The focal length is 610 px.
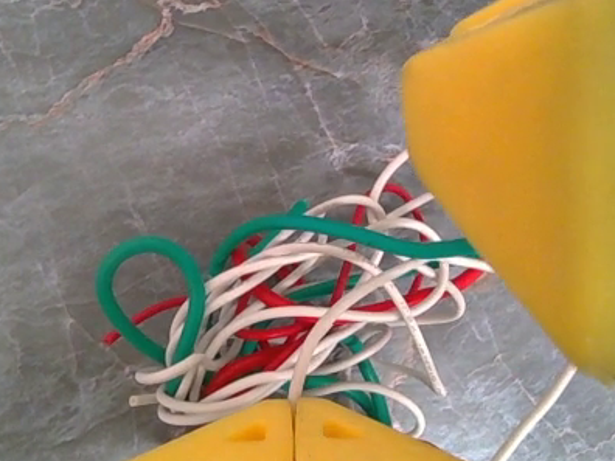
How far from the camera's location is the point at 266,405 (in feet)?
0.294

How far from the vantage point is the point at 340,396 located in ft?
0.472

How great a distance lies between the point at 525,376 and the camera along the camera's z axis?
16.4cm

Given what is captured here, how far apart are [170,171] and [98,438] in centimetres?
6.1

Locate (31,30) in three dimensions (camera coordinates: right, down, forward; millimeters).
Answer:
(-62, -45, 132)

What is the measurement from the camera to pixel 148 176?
13.9 cm

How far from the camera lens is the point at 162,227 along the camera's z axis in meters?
0.139

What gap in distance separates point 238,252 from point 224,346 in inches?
0.83

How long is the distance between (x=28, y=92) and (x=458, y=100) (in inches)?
4.15

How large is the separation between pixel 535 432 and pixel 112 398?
4.26 inches

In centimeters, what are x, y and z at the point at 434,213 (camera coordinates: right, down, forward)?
(3.2, -0.5, 15.8)

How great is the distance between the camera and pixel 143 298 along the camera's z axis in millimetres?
138

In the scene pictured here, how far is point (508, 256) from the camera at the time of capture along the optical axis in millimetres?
61

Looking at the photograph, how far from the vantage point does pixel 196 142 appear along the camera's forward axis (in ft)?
0.465

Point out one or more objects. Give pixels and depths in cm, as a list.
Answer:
- loose ball (294, 298): 13.9 cm

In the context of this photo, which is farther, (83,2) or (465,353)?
(465,353)

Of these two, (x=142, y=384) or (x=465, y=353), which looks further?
(x=465, y=353)
